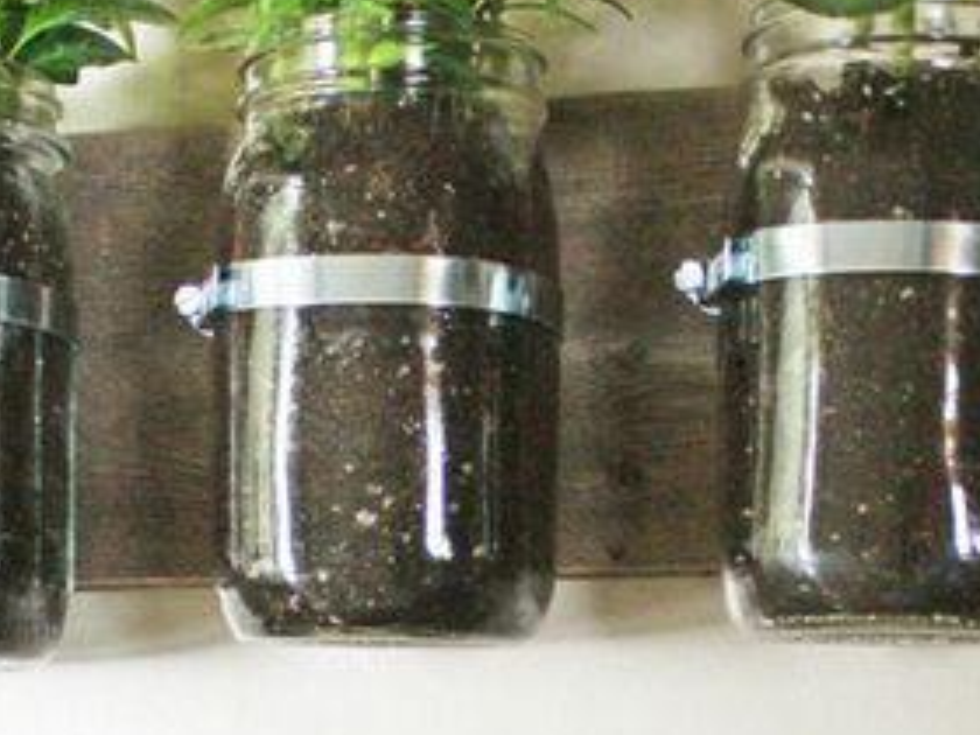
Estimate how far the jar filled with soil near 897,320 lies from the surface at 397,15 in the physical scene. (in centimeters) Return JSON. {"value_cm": 17.1}
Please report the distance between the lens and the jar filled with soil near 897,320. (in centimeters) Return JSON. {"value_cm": 112.2}
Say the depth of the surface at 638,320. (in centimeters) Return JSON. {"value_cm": 123.4}
